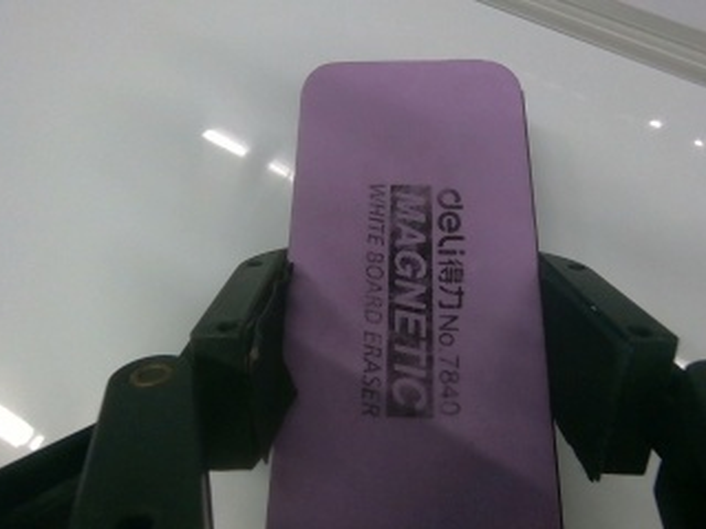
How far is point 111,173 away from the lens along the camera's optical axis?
13.7cm

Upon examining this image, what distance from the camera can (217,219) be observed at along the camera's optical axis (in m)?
0.132

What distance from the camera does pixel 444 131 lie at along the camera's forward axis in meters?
0.094

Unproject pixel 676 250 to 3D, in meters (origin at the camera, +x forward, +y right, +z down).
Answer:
(0.124, 0.086, -0.004)

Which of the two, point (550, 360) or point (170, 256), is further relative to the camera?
point (170, 256)

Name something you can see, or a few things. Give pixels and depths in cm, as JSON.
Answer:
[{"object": "whiteboard", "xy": [60, 166], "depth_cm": 13.9}, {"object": "purple eraser", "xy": [413, 241], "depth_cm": 8.7}]

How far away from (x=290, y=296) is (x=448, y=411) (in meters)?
0.034

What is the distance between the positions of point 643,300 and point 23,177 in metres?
0.173

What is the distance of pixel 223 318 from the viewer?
0.237 feet

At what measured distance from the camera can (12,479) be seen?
0.186 feet

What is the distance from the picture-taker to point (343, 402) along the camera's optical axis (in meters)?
0.081

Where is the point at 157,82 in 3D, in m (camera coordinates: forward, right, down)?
(0.146, -0.059, -0.055)

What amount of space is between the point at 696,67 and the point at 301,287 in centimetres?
14.0

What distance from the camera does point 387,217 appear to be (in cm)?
8.9

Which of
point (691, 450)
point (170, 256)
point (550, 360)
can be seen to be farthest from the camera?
point (170, 256)

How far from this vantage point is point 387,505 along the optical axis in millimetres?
75

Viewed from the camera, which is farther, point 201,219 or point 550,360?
point 201,219

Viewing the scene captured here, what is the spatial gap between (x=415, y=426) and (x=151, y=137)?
0.370 feet
